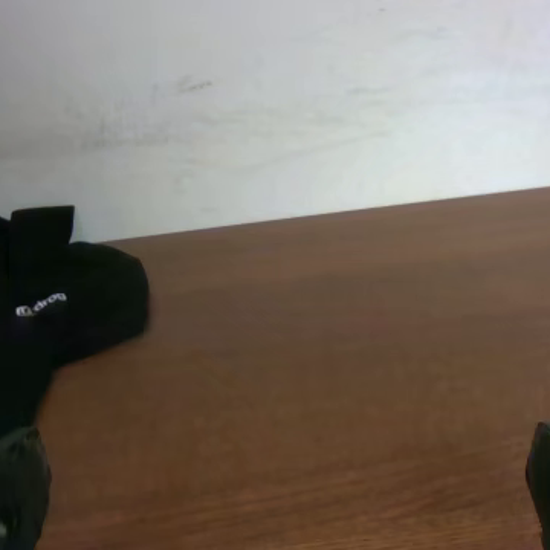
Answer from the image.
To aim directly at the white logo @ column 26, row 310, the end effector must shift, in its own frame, down.
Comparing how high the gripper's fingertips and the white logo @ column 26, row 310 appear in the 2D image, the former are lower.
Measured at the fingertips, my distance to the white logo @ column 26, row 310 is 433 mm.
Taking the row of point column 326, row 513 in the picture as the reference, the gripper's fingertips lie above it.
